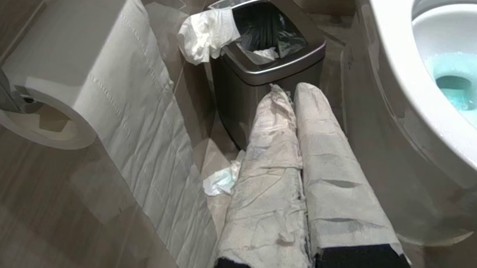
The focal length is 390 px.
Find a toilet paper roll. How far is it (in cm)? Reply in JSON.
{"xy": [71, 62], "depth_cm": 21.8}
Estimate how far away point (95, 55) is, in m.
0.227
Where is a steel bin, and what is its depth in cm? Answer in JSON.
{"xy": [266, 68], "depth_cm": 65.8}
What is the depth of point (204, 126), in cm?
86.6
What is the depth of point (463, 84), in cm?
70.4
